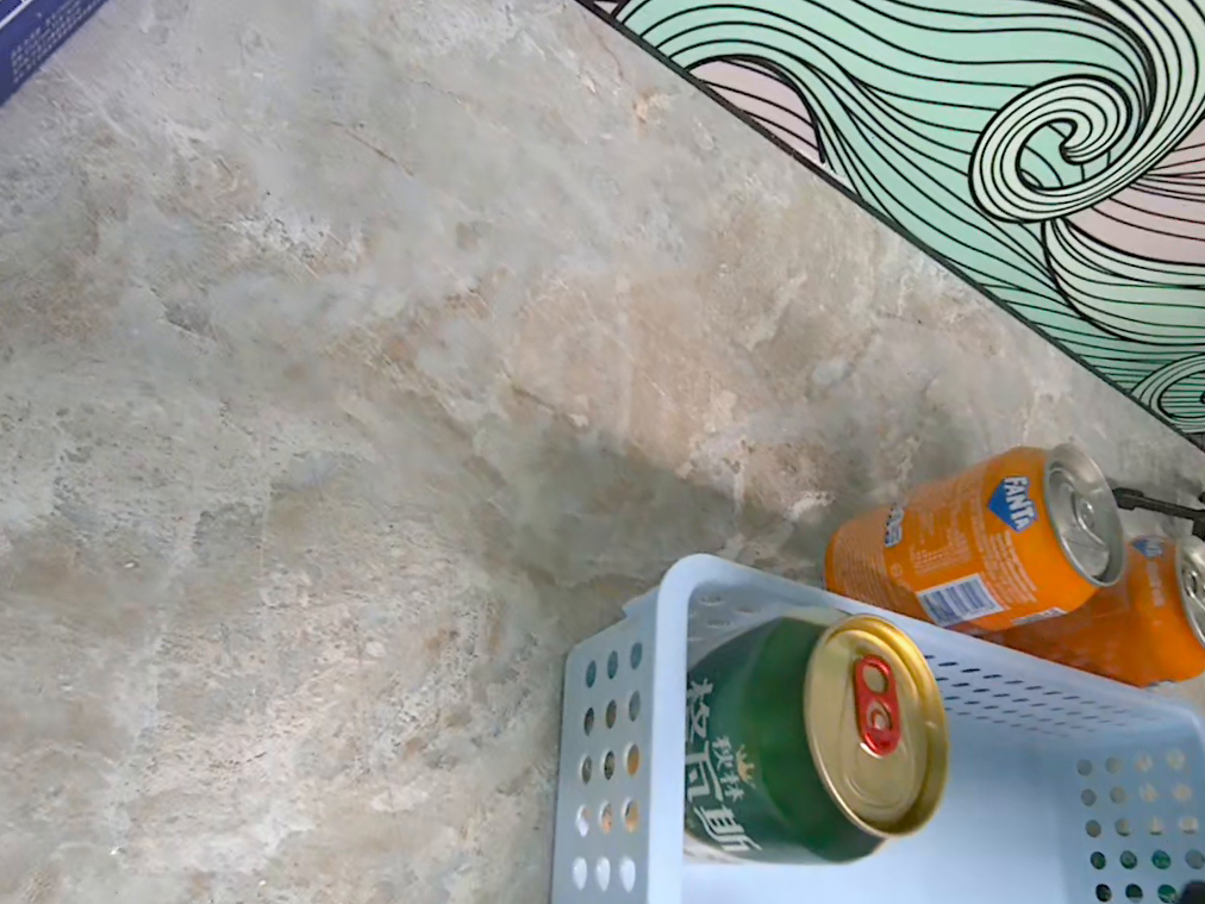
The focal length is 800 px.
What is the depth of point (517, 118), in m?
0.351
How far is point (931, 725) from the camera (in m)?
0.224
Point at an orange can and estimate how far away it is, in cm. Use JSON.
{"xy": [997, 548], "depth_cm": 30.8}
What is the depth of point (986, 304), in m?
0.570
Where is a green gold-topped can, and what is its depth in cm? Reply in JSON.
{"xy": [815, 706], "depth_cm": 20.0}
